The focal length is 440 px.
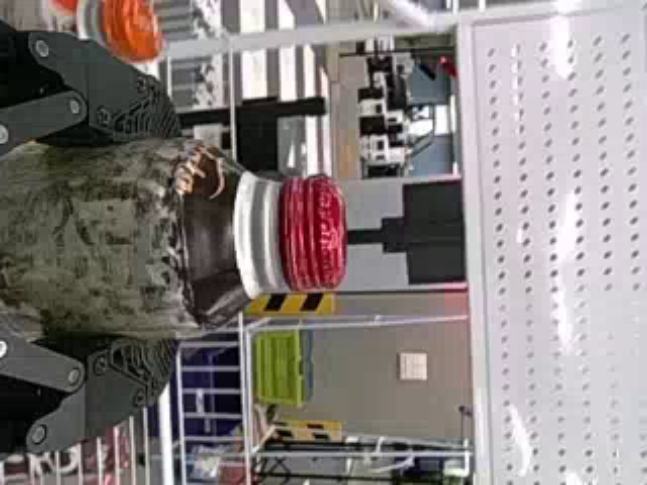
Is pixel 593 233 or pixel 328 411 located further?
pixel 328 411

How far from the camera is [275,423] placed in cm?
215.0

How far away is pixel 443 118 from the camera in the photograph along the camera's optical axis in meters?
8.21

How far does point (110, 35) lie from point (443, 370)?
6.593 feet

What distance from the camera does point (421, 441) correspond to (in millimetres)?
2006

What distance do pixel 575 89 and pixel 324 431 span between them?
1963 millimetres

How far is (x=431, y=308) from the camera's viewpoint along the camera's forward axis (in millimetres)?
2051

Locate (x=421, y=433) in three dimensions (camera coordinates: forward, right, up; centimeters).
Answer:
(203.2, 46.1, -89.6)

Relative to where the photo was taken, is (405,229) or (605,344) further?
(405,229)

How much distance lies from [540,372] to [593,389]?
5.1 cm

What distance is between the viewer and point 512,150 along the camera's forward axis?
1.396 ft

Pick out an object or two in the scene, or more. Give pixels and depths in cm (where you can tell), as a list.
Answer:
- red cap [314,233]
- red-capped bottle [94,243]
- perforated panel [569,243]: 41.7 cm

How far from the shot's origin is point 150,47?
0.890 ft

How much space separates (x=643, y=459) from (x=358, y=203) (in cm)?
177.4

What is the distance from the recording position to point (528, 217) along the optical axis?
1.390ft

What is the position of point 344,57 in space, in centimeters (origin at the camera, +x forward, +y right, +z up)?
(650.6, 32.4, 276.7)

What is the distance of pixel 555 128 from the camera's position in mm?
418

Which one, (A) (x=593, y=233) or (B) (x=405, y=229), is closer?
(A) (x=593, y=233)
